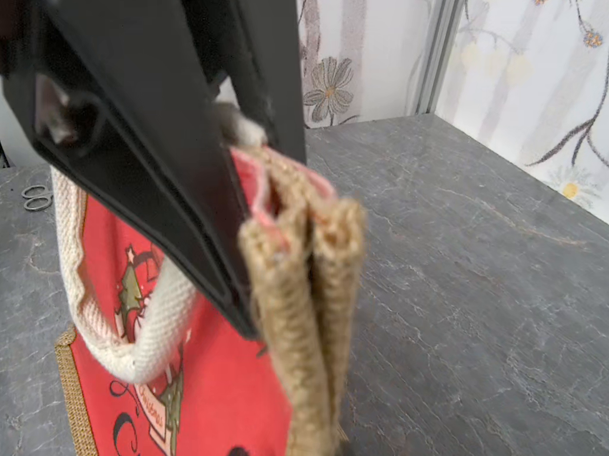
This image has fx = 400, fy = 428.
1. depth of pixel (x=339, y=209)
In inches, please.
approximately 3.0 in
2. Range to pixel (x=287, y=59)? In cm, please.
approximately 9.5 cm
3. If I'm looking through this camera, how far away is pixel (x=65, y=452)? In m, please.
approximately 0.250 m
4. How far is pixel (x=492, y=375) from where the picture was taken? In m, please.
approximately 0.328 m
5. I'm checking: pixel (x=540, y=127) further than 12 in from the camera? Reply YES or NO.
YES
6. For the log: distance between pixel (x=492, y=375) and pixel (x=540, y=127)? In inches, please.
approximately 17.0 in
